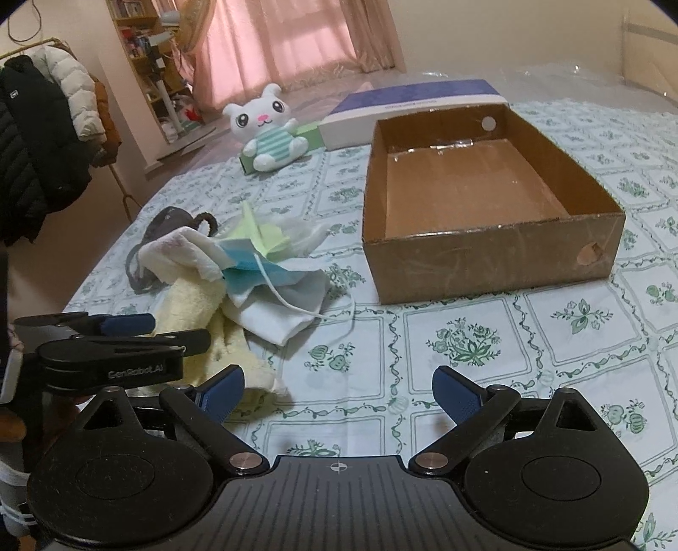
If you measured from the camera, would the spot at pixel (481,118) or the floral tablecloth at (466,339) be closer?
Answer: The floral tablecloth at (466,339).
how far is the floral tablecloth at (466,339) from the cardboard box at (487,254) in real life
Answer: Approximately 6 centimetres.
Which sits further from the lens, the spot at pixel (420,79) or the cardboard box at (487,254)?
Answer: The spot at pixel (420,79).
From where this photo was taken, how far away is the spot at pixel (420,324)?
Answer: Approximately 24 centimetres.
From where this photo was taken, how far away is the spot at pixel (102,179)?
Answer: Approximately 122 centimetres.
